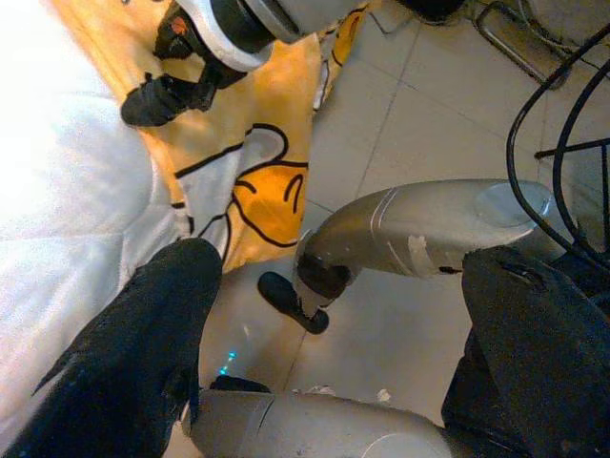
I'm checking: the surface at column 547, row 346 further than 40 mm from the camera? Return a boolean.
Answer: True
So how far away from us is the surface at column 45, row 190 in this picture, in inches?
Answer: ~10.4 in
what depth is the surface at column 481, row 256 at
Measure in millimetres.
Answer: ~96 mm
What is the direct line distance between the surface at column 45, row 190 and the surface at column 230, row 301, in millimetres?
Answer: ~622 mm
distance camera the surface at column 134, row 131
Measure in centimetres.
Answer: ~30.7 cm
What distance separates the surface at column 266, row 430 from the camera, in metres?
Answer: ~0.295 m
